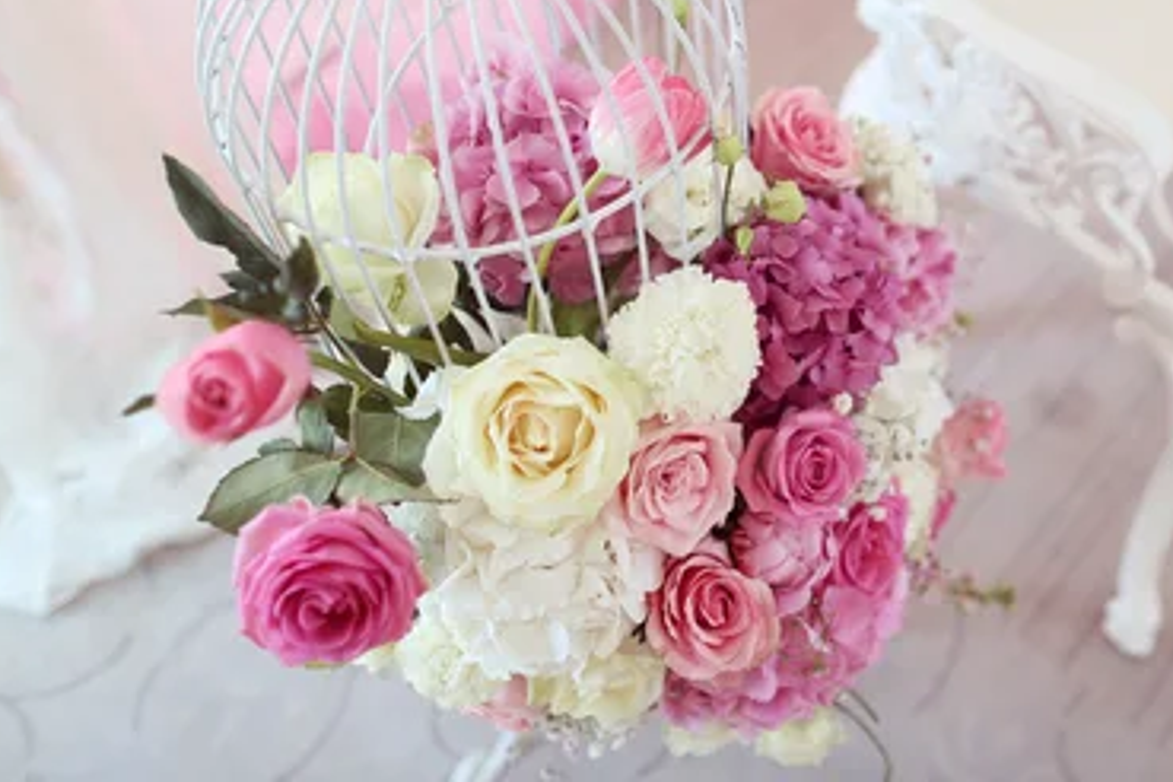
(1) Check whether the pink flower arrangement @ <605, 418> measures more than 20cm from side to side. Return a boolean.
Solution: True
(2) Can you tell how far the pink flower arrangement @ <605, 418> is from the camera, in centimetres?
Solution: Approximately 82.8cm.
